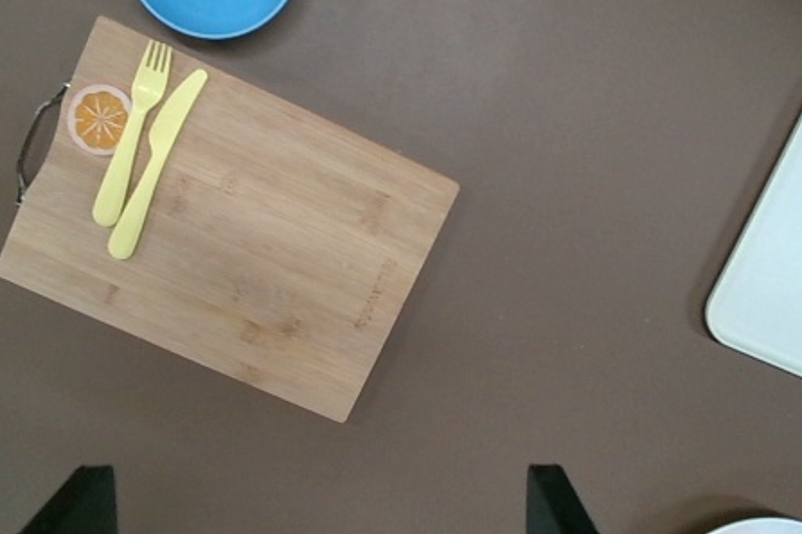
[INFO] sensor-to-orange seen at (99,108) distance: 0.567 m
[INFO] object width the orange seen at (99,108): 0.047 m
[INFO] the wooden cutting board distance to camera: 0.597 m
